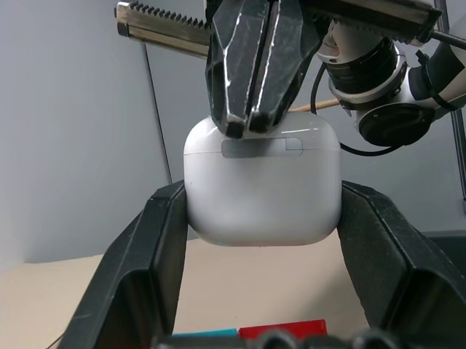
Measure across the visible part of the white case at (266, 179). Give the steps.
True span: about 4.8 cm
Opposite edges: (184, 183), (341, 177)
Apparent span = sqrt((341 - 184)^2 + (183 - 177)^2) = 157 px
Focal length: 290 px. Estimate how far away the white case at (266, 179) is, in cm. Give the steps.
Depth = focal length * true span / apparent span = 290 * 4.8 / 157 = 8.9 cm
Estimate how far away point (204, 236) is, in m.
0.090
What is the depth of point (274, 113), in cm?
6.4
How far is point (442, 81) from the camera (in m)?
0.252
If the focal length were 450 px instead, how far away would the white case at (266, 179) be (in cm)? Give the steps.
Depth = focal length * true span / apparent span = 450 * 4.8 / 157 = 13.8 cm
